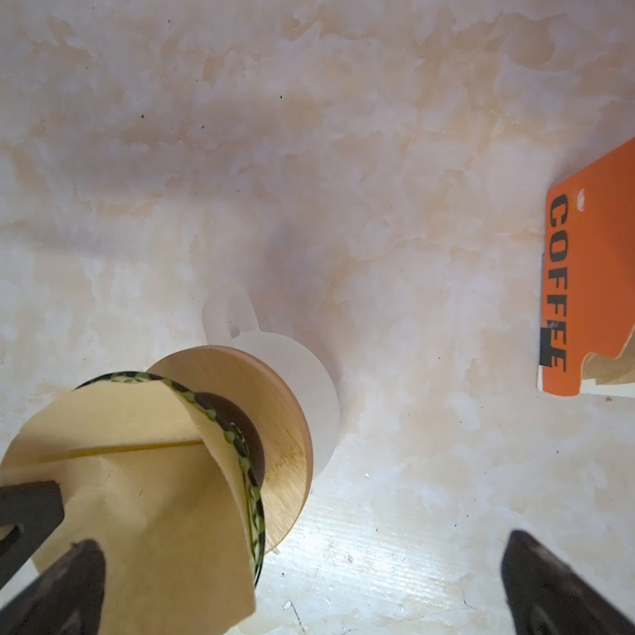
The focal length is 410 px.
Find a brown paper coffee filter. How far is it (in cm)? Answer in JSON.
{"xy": [143, 466], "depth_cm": 17.6}
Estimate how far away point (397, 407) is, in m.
0.267
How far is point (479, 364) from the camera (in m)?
0.253
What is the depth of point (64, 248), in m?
0.325
